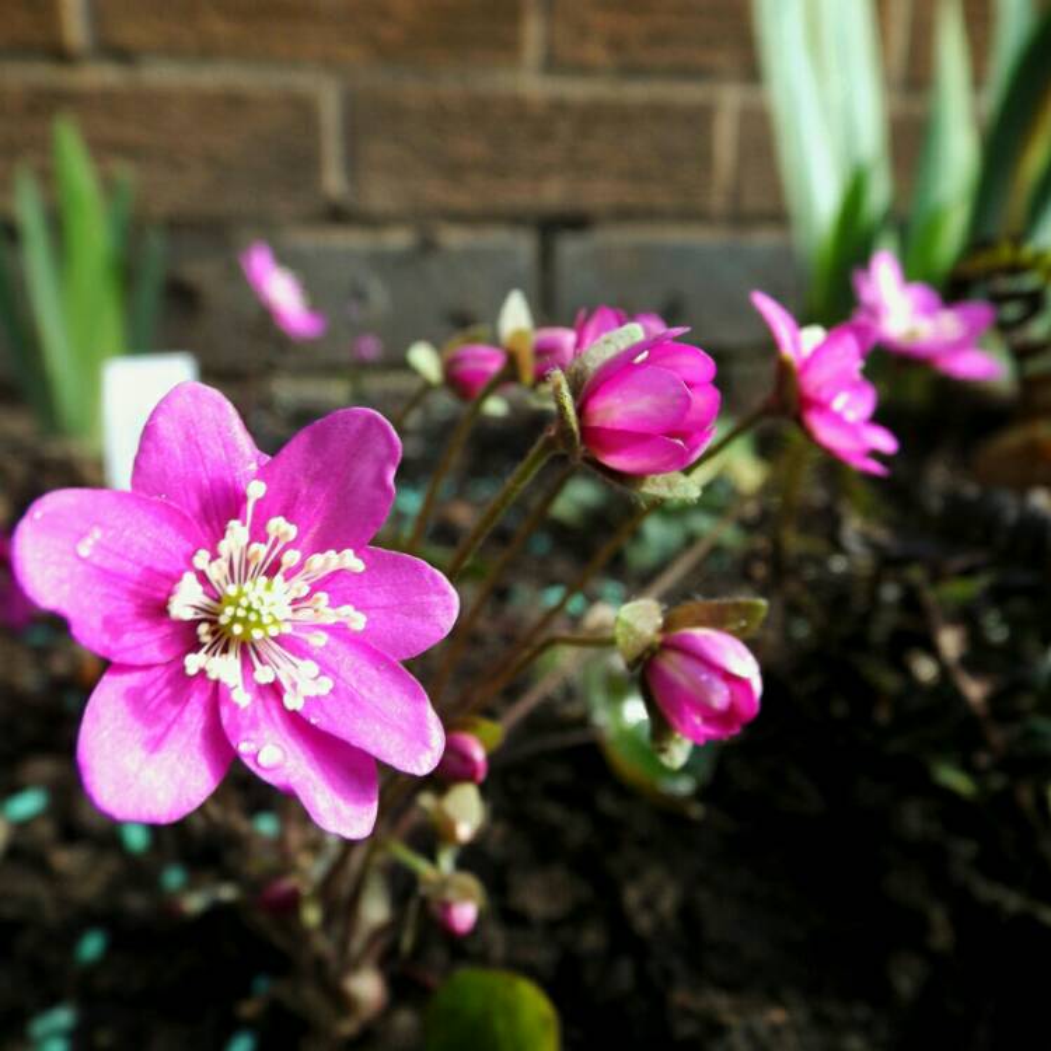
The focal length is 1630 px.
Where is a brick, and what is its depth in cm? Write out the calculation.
Pixel: (345, 292)
Edges: (168, 317), (533, 269)
Size in the image = √((533 - 168)² + (317 - 269)²) = 368 px
True size ≈ 20.1 cm
Distance from the camera = focal length × true size / size in the image = 1630 × 20.1 / 368 = 89.0 cm
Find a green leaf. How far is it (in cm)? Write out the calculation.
Pixel: (86, 266)
Edges: (66, 118), (97, 435)
Size in the image = √((97 - 66)² + (435 - 118)²) = 319 px
True size ≈ 14.5 cm
Distance from the camera = focal length × true size / size in the image = 1630 × 14.5 / 319 = 74.1 cm
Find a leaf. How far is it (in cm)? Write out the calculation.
Pixel: (48, 306)
Edges: (20, 168), (73, 432)
Size in the image = √((73 - 20)² + (432 - 168)²) = 269 px
True size ≈ 12.4 cm
Distance from the camera = focal length × true size / size in the image = 1630 × 12.4 / 269 = 75.1 cm
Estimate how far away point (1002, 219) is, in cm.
75.3
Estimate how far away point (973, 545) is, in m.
0.536
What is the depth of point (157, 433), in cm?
39.2
